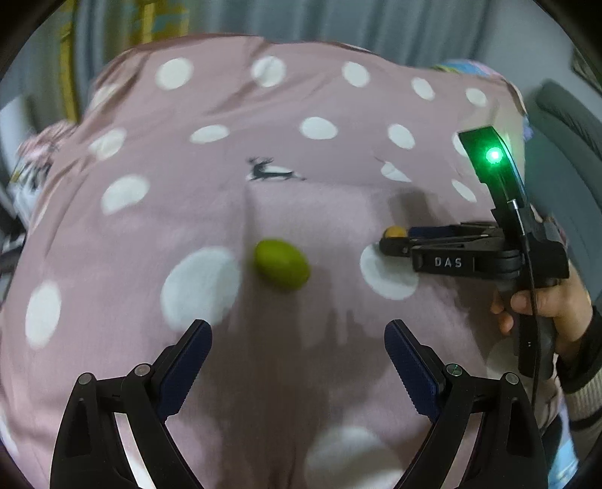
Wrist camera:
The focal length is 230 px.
width across the green fruit (m) = 0.034
the green fruit span (m) = 0.049
